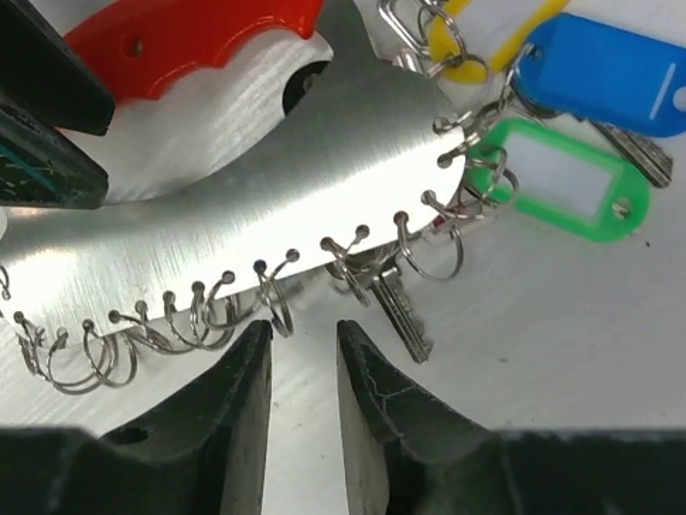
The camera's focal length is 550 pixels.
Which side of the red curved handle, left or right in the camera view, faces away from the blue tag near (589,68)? left
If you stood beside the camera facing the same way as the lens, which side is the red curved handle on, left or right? left
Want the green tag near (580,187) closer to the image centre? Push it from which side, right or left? right
